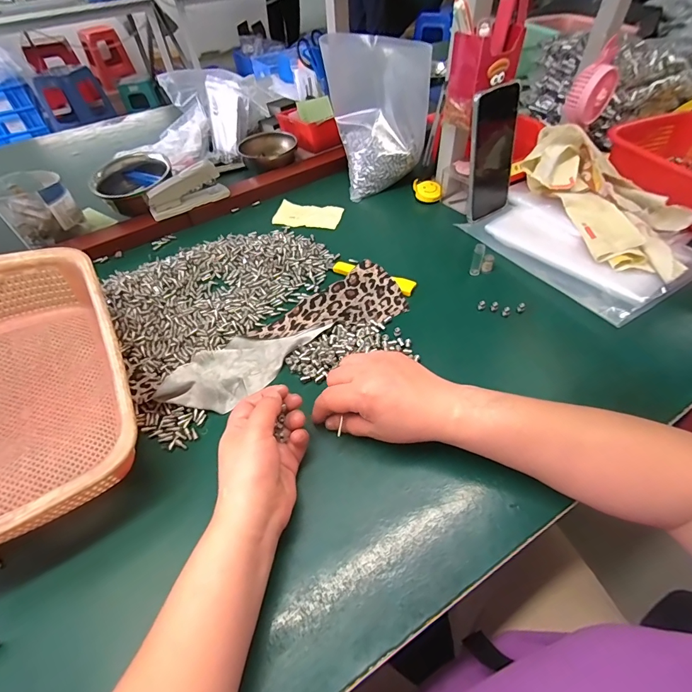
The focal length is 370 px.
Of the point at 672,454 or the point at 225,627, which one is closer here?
the point at 225,627

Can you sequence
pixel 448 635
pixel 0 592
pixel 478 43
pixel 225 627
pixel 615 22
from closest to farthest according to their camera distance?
pixel 225 627 → pixel 0 592 → pixel 478 43 → pixel 448 635 → pixel 615 22

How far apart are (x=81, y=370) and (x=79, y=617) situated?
0.23 metres

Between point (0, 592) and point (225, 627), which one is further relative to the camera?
point (0, 592)

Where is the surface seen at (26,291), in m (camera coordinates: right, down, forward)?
(-0.359, -0.061, 0.420)

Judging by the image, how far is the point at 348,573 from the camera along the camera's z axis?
28.4 centimetres

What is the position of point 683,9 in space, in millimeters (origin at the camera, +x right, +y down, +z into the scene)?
(1073, -1071, 1190)

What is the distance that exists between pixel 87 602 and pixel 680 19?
199.2 cm

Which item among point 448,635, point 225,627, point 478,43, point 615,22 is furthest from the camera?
point 615,22

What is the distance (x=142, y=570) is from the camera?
0.33m

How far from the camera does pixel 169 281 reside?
0.51 metres

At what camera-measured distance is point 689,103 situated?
796mm

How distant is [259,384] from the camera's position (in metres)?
0.40

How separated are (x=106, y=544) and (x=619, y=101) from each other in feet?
3.09

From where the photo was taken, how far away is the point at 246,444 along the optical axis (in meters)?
0.28

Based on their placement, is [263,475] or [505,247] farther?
[505,247]

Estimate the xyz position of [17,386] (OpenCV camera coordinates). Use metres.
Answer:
(-0.345, 0.042, 0.394)

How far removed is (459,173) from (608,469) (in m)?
0.45

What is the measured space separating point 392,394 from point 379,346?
11.9 cm

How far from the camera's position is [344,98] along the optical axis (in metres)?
0.61

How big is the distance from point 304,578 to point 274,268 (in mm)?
370

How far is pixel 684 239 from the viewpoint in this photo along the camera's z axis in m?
0.49

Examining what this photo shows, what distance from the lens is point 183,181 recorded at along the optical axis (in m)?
0.57
